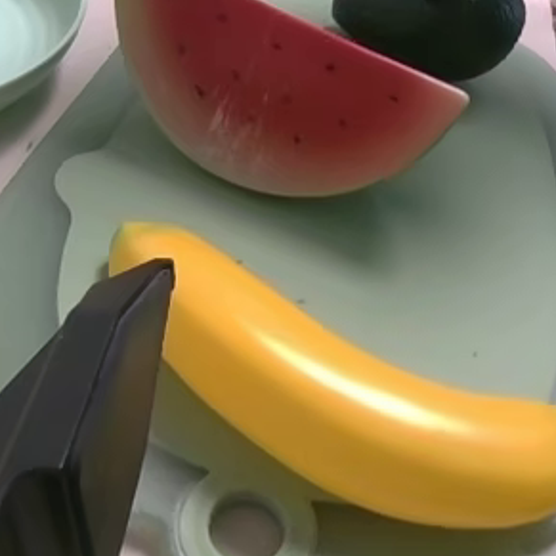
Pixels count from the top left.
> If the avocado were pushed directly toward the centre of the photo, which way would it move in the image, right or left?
left
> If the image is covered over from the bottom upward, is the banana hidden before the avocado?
yes
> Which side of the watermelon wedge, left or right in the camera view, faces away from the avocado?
left
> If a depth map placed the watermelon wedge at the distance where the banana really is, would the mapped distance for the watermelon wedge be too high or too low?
too low
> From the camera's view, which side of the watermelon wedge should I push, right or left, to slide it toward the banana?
left
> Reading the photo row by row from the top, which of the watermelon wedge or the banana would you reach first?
the watermelon wedge
